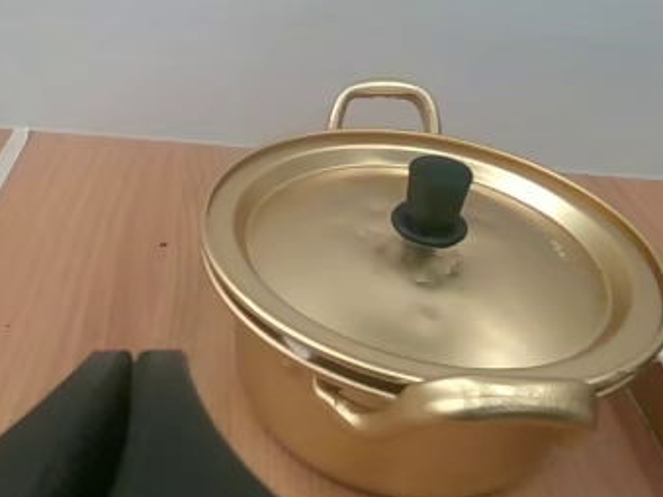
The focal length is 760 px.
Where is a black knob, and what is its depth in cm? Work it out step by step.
Position in the image: (429, 220)
Edge pixels: (427, 246), (436, 156)
Span in pixels = √((436 − 427)² + (246 − 156)²) = 90 px
Real span ≈ 3.3 cm
Depth = focal length × real span ÷ span in pixels = 760 × 3.3 ÷ 90 = 27.9 cm
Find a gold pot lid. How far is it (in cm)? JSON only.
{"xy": [550, 288], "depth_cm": 26.8}
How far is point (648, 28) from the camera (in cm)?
44.6
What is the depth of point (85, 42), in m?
0.472
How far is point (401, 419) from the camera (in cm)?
21.8
